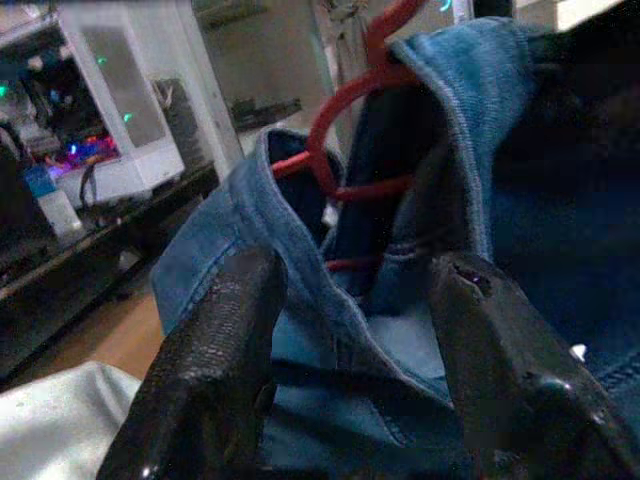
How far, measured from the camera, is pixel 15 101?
104.3cm

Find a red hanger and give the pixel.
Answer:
(345, 130)

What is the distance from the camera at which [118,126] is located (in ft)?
3.20

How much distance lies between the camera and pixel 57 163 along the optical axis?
1.07 m

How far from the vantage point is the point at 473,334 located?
0.07 metres

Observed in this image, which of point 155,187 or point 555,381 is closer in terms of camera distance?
point 555,381

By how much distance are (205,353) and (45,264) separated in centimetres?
88.4

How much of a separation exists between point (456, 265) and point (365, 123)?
68mm

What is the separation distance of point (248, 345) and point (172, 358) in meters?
0.01

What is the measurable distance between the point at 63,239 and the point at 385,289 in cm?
93.1

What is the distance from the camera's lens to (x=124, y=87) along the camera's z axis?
100.1 cm

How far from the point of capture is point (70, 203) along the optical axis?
3.345 feet

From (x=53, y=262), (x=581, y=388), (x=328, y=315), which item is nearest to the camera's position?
(x=581, y=388)

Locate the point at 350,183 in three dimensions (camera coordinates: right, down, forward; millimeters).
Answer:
(10, -21, 150)

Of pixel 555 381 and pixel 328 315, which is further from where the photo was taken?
pixel 328 315

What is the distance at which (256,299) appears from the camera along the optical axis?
0.239ft

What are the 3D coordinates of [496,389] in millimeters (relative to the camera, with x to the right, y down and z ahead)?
(28, 24, 65)

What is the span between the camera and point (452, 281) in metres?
0.09
